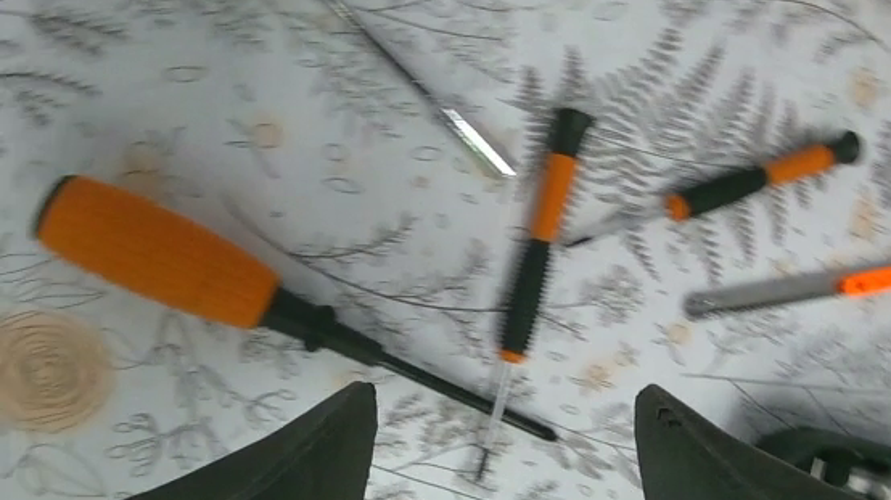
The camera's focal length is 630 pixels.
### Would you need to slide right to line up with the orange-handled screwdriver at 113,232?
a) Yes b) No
b)

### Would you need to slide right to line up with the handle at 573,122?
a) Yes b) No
a)

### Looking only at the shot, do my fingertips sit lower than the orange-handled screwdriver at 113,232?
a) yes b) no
a)

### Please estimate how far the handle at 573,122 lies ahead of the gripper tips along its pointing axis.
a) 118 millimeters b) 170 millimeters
a)

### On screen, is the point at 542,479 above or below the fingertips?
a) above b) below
b)

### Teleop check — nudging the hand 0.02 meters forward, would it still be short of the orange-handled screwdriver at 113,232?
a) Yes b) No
a)

